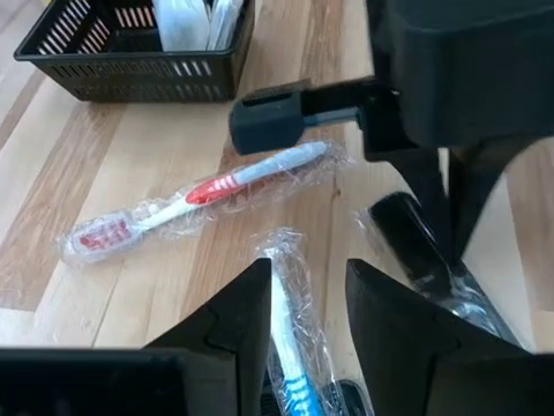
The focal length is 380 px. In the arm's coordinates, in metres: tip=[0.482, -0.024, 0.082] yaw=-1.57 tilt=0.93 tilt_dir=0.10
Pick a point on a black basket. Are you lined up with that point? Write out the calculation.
Black basket: at (140, 58)
Going straight down, the gripper lands at: (317, 342)
Offset right in the image ≈ -0.101 m
Offset up in the image ≈ 0.162 m
Image right, in the arm's axes = (cos(yaw), sin(yaw)) = (cos(-1.57), sin(-1.57)) = (0.001, -1.000)
Image up, in the arm's axes = (-sin(yaw), cos(yaw)) = (1.000, 0.001)
Move = offset right * image right + offset up * image up = -0.101 * (0.001, -1.000) + 0.162 * (1.000, 0.001) = (0.162, 0.101) m
New position = tip + move = (0.482, -0.024) + (0.162, 0.101) = (0.644, 0.077) m
Distance to move = sqrt(0.162^2 + 0.101^2) = 0.191 m
Lined up (within 0.02 m)? 0.191 >= 0.02, so no
